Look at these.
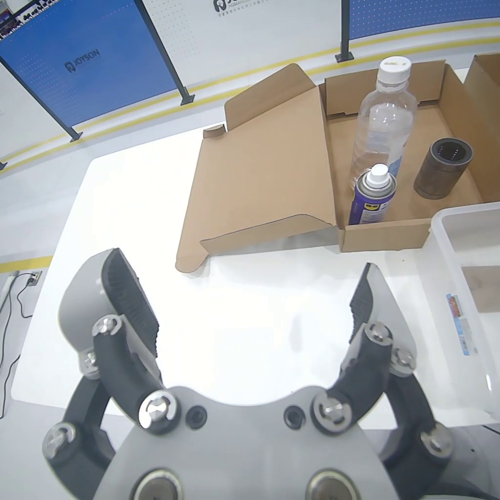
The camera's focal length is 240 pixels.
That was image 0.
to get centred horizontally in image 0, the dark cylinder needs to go left.
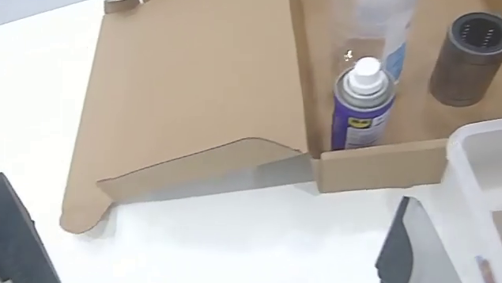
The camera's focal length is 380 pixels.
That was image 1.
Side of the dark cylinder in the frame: right.
